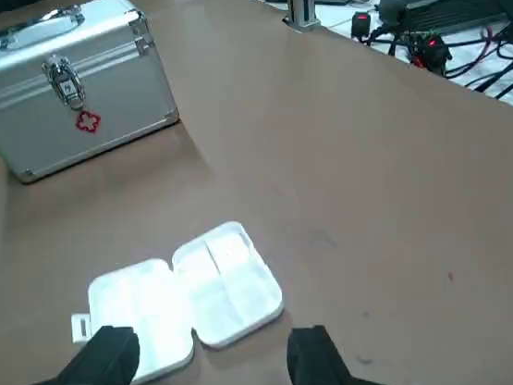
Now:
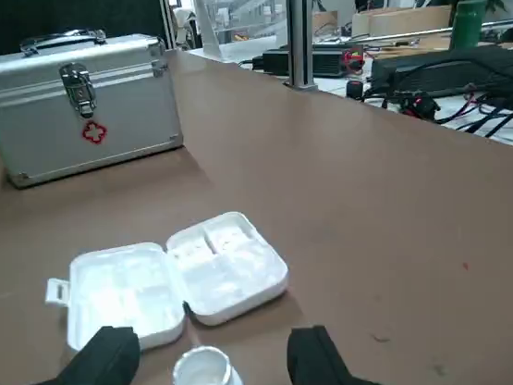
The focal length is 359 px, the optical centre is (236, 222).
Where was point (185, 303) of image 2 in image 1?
[193, 330]
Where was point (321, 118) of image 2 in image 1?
[322, 74]
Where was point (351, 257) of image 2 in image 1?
[345, 267]
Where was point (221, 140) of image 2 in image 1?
[218, 110]
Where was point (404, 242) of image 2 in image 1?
[396, 247]
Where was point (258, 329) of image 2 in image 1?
[258, 350]
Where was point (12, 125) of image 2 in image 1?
[5, 127]
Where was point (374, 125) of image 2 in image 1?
[380, 83]
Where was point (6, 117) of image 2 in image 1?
out of view
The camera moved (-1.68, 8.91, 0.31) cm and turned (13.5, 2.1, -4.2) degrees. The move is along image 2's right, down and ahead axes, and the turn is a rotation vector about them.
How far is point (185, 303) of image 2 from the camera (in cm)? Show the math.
In image 1: (193, 330)
Lens distortion: small
Corrected for the turn = (193, 330) rotated by (-13.5, -2.1, 4.2) degrees = (162, 428)
Parallax in y = 428 - 303 = 125 px
Pixels from centre = 428 - 222 = 206 px
Depth = (focal length * move down - pixels from centre * move ahead) / parallax = (359 * 8.91 - 206 * 0.31) / 125 = (3198.69 - 63.86) / 125 = 3134.83 / 125 = 25.1 cm
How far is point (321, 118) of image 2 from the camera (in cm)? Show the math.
In image 1: (322, 74)
Lens distortion: small
Corrected for the turn = (322, 74) rotated by (-13.5, -2.1, 4.2) degrees = (310, 172)
Parallax in y = 172 - 118 = 54 px
Pixels from centre = 172 - 222 = -50 px
Depth = (focal length * move down - pixels from centre * move ahead) / parallax = (359 * 8.91 - (-50) * 0.31) / 54 = (3198.69 - (-15.5)) / 54 = 3214.19 / 54 = 59.5 cm
